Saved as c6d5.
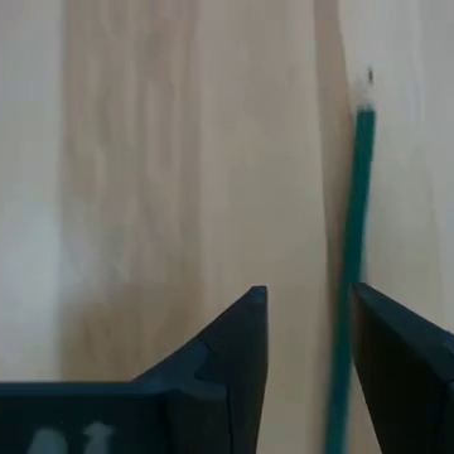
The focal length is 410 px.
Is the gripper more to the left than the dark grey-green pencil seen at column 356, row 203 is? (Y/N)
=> Y
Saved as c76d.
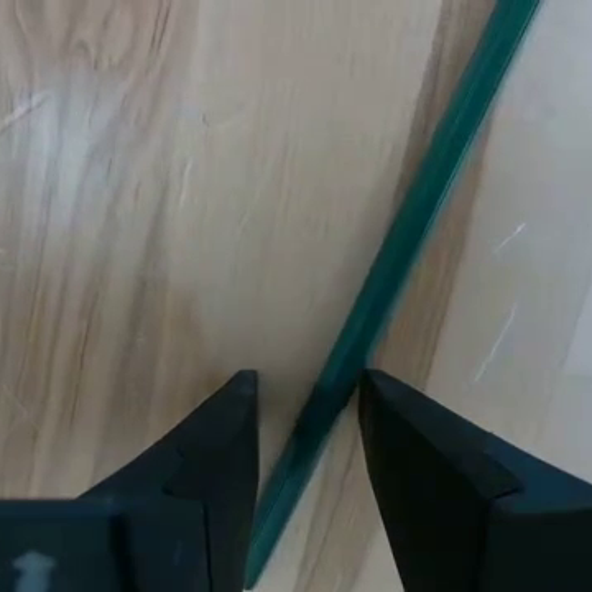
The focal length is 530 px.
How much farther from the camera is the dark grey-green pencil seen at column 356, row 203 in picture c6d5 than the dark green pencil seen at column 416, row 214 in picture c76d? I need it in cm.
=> 5.7
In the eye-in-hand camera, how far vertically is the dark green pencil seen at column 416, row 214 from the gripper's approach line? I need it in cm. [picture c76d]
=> up by 3.7
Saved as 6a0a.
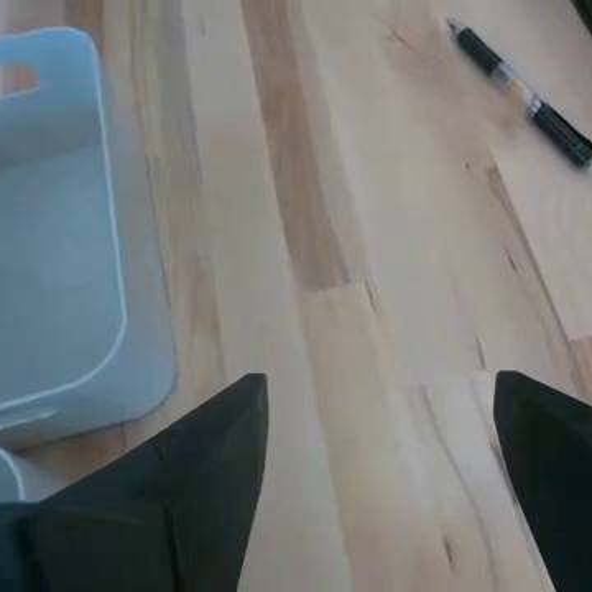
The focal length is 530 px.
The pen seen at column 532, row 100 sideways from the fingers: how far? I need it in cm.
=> right by 11.5
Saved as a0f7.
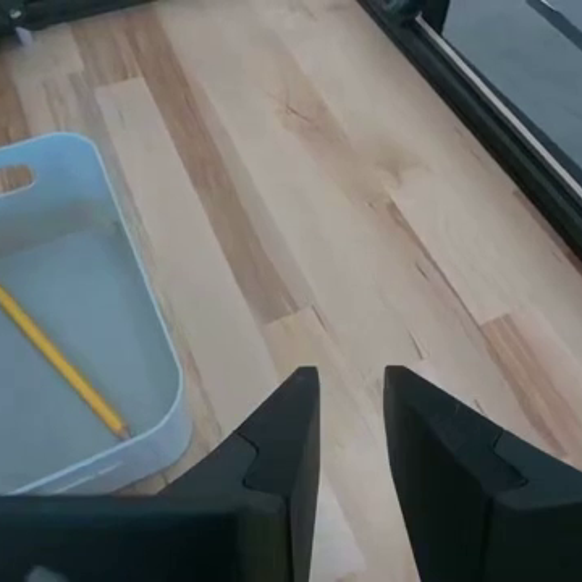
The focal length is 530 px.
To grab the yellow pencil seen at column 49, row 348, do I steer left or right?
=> left
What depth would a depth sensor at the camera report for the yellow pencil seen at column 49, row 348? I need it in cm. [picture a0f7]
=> 31.9
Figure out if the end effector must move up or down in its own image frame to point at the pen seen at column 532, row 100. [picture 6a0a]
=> up
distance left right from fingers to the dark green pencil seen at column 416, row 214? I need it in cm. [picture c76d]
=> right by 1.9
